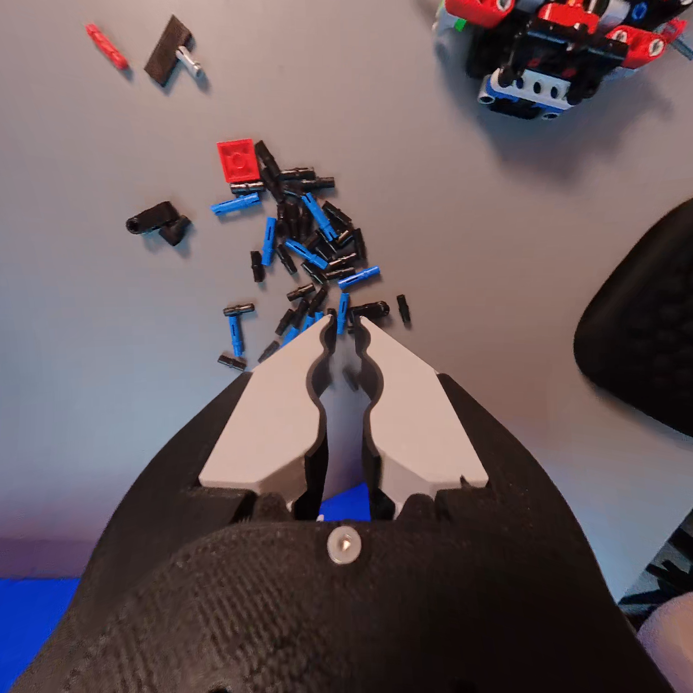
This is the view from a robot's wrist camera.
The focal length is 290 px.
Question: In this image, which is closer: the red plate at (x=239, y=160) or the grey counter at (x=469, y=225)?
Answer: the red plate

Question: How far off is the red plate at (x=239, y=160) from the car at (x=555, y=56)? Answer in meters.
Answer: 0.133 meters

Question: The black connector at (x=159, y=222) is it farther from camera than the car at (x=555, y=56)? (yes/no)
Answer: yes

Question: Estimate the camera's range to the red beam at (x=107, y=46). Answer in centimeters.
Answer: 11.7 centimeters

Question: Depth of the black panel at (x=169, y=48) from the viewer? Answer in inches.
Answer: 4.7 inches

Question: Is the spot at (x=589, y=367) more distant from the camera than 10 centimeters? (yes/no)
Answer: yes

